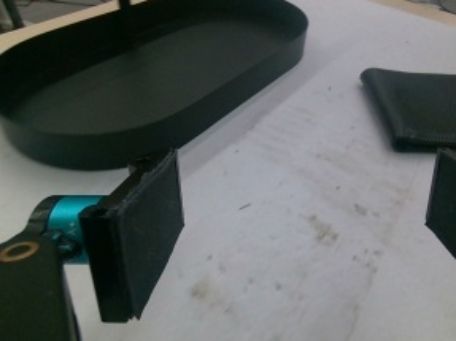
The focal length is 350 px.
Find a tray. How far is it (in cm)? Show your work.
Location: (107, 89)
Edges: (2, 127), (306, 25)
Apparent size = √((306 − 2)² + (127 − 25)²) = 321 px
Actual size ≈ 27.3 cm
Distance = focal length × actual size / apparent size = 350 × 27.3 / 321 = 29.8 cm
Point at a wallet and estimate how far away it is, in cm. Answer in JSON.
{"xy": [439, 110], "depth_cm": 27.7}
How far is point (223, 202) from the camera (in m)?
0.208
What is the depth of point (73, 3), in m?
1.865
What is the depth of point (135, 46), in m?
0.328
